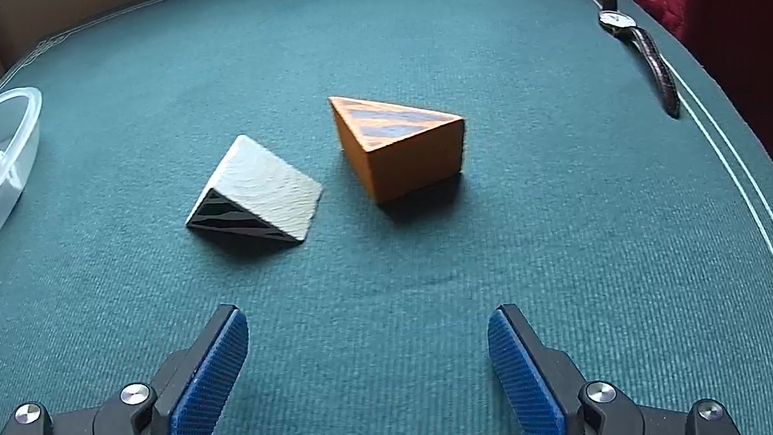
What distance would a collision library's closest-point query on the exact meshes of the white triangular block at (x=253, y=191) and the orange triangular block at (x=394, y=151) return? 1.6 cm
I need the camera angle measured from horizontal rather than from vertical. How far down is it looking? 52°
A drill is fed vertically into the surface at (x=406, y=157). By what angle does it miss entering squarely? 87°
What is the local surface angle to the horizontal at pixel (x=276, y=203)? 44°
